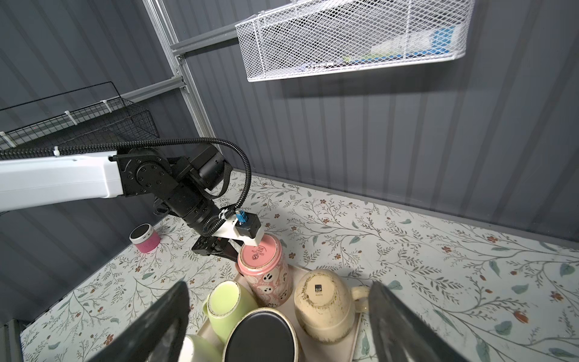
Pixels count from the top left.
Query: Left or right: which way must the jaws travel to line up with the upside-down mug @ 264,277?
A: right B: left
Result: B
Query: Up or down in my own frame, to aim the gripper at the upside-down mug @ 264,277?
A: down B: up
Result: A
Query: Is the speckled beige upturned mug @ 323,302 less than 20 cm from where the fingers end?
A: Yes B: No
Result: B
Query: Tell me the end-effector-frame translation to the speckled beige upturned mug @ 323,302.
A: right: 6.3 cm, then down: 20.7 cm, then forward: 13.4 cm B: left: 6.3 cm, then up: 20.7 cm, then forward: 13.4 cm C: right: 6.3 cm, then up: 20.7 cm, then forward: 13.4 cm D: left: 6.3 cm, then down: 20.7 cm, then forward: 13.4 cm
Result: A
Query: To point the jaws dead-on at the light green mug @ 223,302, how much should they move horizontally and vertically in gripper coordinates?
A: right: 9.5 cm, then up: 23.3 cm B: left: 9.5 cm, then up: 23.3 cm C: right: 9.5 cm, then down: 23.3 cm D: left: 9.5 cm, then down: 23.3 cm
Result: D
